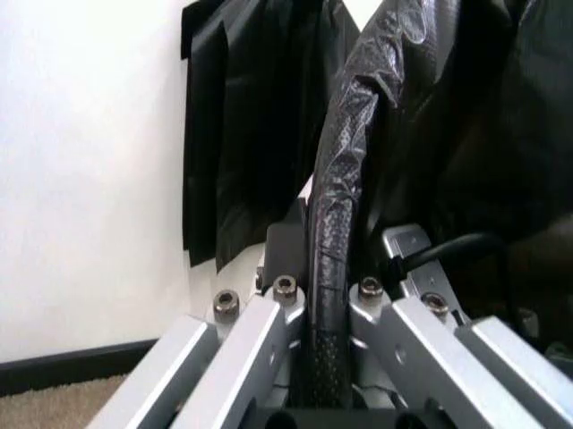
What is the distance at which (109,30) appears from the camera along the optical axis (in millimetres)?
352

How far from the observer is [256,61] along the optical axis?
377mm

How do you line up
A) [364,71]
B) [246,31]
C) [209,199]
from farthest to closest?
[209,199], [246,31], [364,71]

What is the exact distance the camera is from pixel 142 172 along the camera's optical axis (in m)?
0.428

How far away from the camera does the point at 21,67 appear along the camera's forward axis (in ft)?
1.092

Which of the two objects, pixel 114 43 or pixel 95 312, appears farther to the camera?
pixel 95 312

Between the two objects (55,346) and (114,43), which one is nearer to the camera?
(114,43)

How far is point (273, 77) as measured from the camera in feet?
1.309

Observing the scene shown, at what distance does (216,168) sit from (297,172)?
4.94 inches

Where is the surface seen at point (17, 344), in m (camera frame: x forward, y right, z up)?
(0.446, -0.413, -0.147)

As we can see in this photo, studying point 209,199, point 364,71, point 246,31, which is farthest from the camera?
point 209,199

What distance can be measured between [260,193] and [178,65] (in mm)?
180

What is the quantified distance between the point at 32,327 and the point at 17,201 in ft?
0.539

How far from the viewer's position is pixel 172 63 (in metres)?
0.393

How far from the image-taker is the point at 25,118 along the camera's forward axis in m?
0.350

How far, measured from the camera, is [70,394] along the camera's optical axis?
0.492 metres

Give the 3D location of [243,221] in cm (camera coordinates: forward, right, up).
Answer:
(46.3, -6.3, -0.4)

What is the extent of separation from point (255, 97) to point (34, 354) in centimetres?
46.9

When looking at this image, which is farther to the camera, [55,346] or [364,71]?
[55,346]

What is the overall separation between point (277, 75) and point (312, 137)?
83mm

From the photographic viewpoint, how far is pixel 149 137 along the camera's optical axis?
414 mm

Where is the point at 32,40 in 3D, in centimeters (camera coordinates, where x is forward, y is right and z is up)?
(32.8, -28.7, 15.3)

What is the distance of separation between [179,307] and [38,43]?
1.179ft
